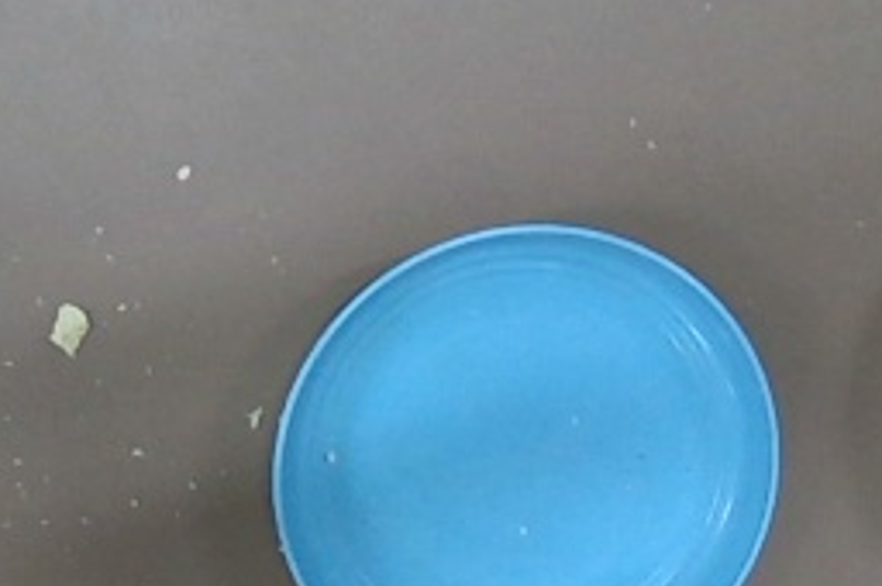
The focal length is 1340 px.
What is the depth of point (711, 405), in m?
0.526
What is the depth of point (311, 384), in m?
0.513
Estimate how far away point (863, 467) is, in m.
0.545
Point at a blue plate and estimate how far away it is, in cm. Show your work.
Location: (525, 473)
Opposite edges: (273, 467), (776, 467)
Size in pixels = 776 - 273 = 503 px
Actual size: about 19.8 cm
Distance = focal length * actual size / size in pixels = 1340 * 19.8 / 503 = 52.7 cm
